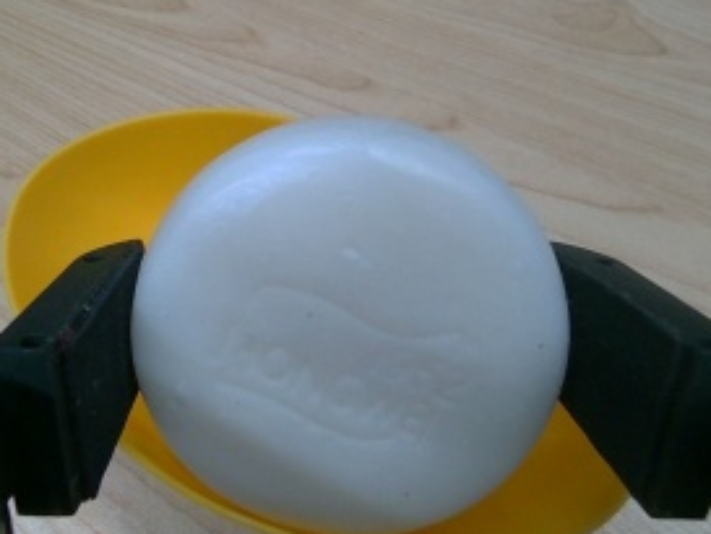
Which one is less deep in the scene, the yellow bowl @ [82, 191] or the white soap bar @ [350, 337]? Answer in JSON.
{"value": "white soap bar"}
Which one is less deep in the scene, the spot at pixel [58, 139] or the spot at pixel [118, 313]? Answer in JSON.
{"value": "spot at pixel [118, 313]"}
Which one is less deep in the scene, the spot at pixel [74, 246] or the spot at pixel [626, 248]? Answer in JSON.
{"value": "spot at pixel [74, 246]"}
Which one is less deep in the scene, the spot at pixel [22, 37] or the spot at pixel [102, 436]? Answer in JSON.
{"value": "spot at pixel [102, 436]"}
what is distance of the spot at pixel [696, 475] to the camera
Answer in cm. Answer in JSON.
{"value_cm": 7.3}
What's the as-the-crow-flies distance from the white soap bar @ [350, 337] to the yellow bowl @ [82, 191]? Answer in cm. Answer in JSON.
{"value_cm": 8.2}
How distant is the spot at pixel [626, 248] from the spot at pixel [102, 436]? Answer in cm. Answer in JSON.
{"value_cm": 15.1}
